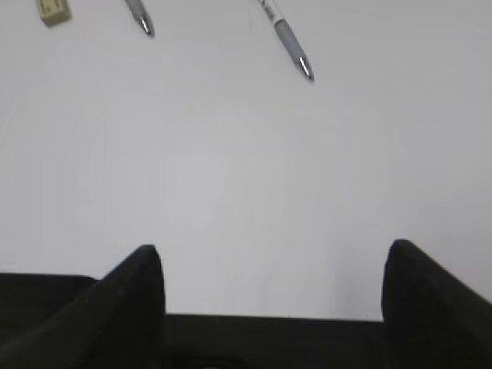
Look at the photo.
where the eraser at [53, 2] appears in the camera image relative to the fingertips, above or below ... above
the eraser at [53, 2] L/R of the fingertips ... left
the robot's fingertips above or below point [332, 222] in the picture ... below
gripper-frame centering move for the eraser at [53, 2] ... 7.1 inches left, 2.2 inches up
